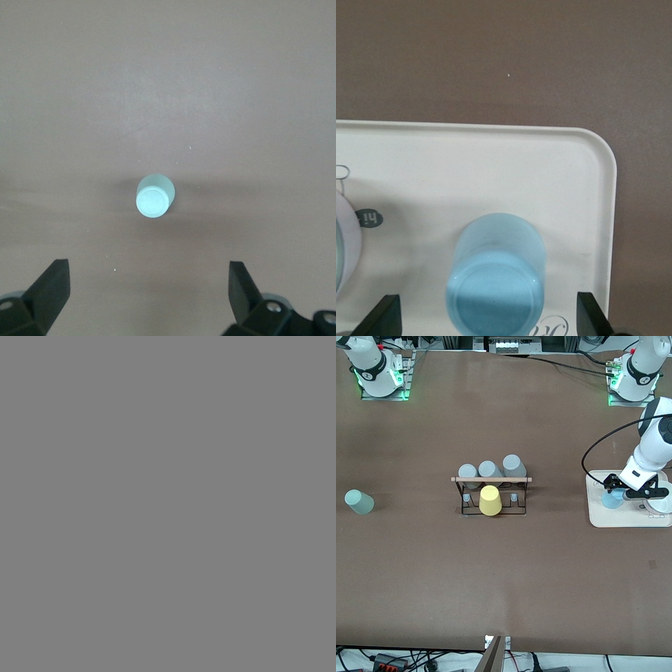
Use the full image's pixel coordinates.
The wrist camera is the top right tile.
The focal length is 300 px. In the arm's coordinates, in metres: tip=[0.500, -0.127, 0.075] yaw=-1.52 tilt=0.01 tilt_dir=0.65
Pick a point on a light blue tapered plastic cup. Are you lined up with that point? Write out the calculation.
Light blue tapered plastic cup: at (495, 279)
Spot straight below the gripper: (490, 299)
Offset right in the picture ≈ 0.004 m
Offset up in the picture ≈ 0.015 m
Picture right, in the arm's axes = (cos(yaw), sin(yaw)) = (cos(-1.52), sin(-1.52)) = (0.051, -0.999)
Picture up, in the arm's axes = (-sin(yaw), cos(yaw)) = (0.999, 0.051)
Move = offset right · picture right + offset up · picture up = 0.004 · (0.051, -0.999) + 0.015 · (0.999, 0.051) = (0.015, -0.003) m
Goal = tip + move = (0.500, -0.127) + (0.015, -0.003) = (0.515, -0.130) m
Length of the move = √(0.015² + (-0.003)²) = 0.015 m
Lined up (within 0.02 m)? 0.015 < 0.02, so yes
